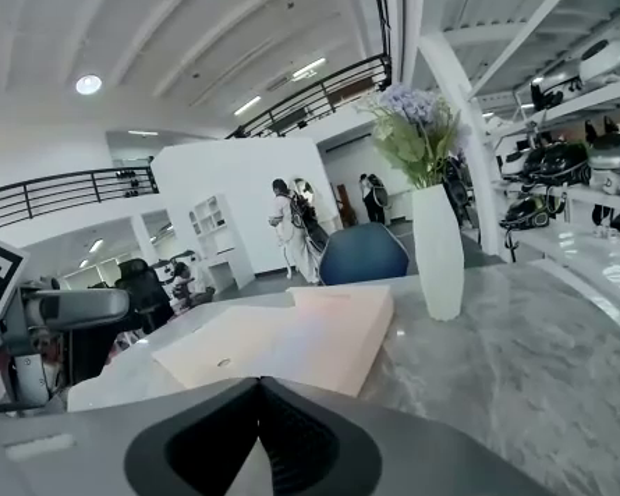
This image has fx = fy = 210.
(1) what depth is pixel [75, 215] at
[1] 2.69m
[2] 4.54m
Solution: 1
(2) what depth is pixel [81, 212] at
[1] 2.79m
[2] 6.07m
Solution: 1
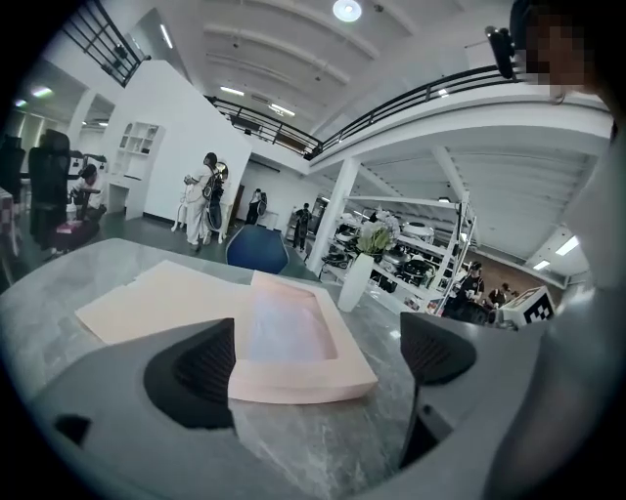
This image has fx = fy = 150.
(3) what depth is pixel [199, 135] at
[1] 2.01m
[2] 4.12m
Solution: 1
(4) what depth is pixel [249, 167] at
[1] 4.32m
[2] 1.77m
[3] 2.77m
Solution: 1
